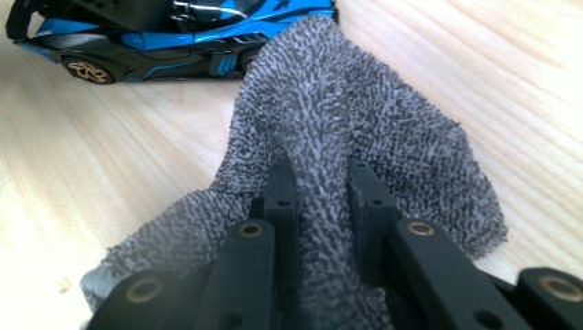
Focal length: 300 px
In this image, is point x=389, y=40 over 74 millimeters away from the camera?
yes
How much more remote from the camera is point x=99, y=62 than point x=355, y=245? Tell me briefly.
That's about 70 millimeters.
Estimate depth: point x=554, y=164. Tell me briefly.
It's 117 millimeters away.
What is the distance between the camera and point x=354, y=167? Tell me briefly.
Estimated at 81 millimeters.
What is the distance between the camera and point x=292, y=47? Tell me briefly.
Approximately 95 millimeters.
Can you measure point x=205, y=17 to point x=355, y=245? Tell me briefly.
Around 116 millimeters.
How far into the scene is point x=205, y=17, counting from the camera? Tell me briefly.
Around 131 millimeters.
